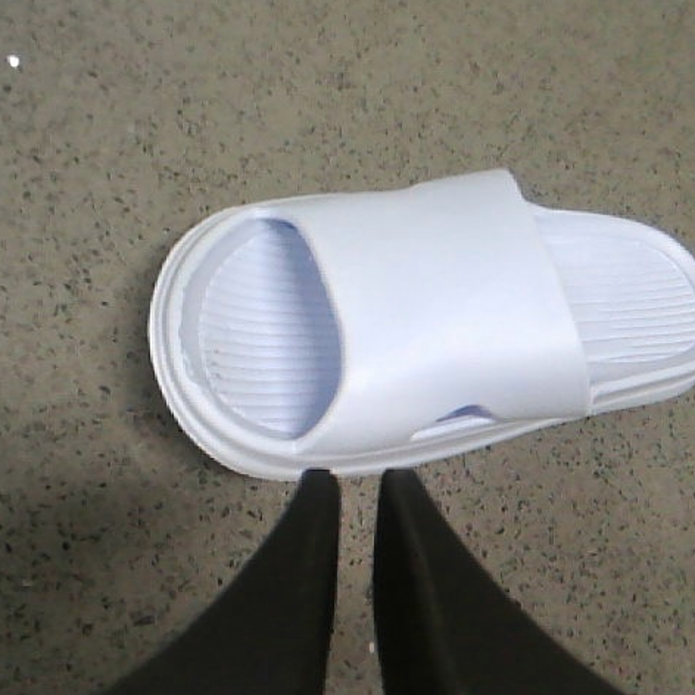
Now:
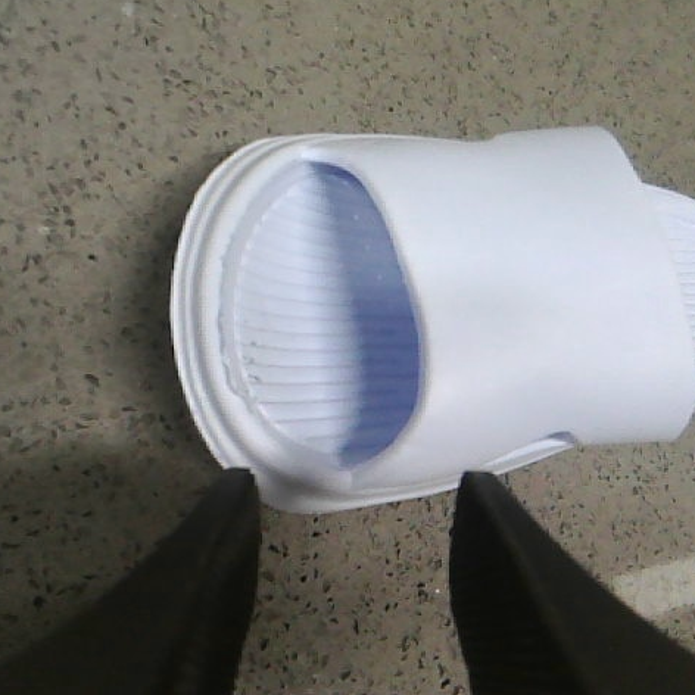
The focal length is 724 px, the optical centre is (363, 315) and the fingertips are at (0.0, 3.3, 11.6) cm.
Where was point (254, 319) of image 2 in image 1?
[217, 334]
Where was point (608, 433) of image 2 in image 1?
[517, 406]
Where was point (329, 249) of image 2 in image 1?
[286, 284]
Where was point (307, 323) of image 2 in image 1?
[265, 338]
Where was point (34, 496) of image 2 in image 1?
[62, 472]
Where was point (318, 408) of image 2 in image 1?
[275, 399]
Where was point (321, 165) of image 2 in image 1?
[273, 221]
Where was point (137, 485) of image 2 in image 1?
[140, 464]
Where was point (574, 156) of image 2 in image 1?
[472, 192]
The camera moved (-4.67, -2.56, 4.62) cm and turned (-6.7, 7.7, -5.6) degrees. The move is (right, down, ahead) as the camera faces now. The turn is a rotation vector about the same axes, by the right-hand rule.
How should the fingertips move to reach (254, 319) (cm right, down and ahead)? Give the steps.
Match in image 1: (217, 334)
Lens distortion: small
Corrected for the turn = (217, 334) rotated by (6.7, -7.7, 5.6) degrees = (114, 228)
Disparity in x = 114 - 254 = -140 px
Pixels from centre = 114 - 363 = -249 px
Depth = (focal length * move right - pixels from centre * move ahead) / disparity = (724 * (-4.67) - (-249) * 4.62) / (-140) = (-3381.08 - (-1150.38)) / (-140) = -2230.7 / (-140) = 15.9 cm
Right of the camera = (x - centre x) * depth / focal length = (254 - 363) * 15.9 / 724 = -2.4 cm
Down from the camera = (y - centre y) * depth / focal length = (319 - 315) * 15.9 / 724 = 0.1 cm
Offset = (right, down, depth) - fingertips = (-2.4, 0.1, 15.9) - (0.0, 3.3, 11.6) = (-2.4, -3.2, 4.3) cm
Would the fingertips close on that exact spot? no
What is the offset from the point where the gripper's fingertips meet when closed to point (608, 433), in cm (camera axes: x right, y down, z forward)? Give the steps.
Match in image 1: (517, 406)
Lens distortion: small
Corrected for the turn = (517, 406) rotated by (6.7, -7.7, 5.6) degrees = (411, 329)
Disparity in x = 411 - 608 = -197 px
Pixels from centre = 411 - 363 = 48 px
Depth = (focal length * move right - pixels from centre * move ahead) / disparity = (724 * (-4.67) - 48 * 4.62) / (-197) = (-3381.08 - 221.76) / (-197) = -3602.84 / (-197) = 18.3 cm
Right of the camera = (x - centre x) * depth / focal length = (608 - 363) * 18.3 / 724 = 6.2 cm
Down from the camera = (y - centre y) * depth / focal length = (433 - 315) * 18.3 / 724 = 3.0 cm
Offset = (right, down, depth) - fingertips = (6.2, 3.0, 18.3) - (0.0, 3.3, 11.6) = (6.2, -0.3, 6.7) cm
Would the fingertips close on that exact spot? no
